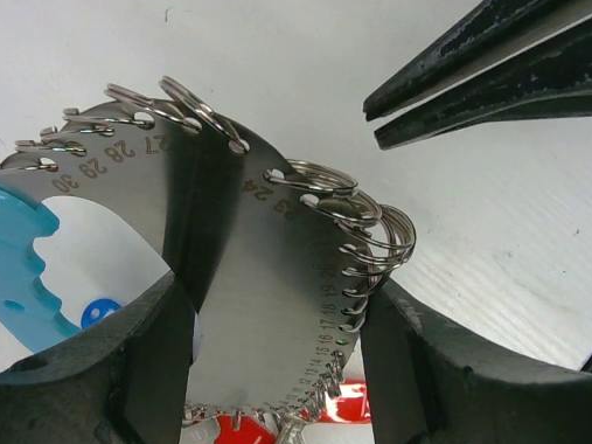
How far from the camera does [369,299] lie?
12.3 centimetres

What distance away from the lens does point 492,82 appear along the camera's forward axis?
94 millimetres

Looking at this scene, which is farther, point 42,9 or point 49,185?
point 42,9

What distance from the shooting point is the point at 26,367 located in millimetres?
71

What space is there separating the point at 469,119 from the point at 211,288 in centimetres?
7.8

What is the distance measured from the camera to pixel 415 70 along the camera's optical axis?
0.104 meters

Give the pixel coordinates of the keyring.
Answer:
(255,286)

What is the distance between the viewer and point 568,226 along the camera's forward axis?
252 mm

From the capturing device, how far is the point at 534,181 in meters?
0.256

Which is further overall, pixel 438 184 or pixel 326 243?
pixel 438 184

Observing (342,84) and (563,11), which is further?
(342,84)

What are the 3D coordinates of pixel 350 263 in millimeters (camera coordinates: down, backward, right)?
(10, -111, 13)

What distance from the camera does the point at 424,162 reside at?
25.7 cm

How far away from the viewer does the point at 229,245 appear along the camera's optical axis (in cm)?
11.3

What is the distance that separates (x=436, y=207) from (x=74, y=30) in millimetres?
237

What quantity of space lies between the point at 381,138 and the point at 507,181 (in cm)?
16.6

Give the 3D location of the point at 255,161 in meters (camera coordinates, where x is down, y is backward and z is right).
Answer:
(-0.013, -0.095, -0.009)

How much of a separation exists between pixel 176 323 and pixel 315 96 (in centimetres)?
18.2
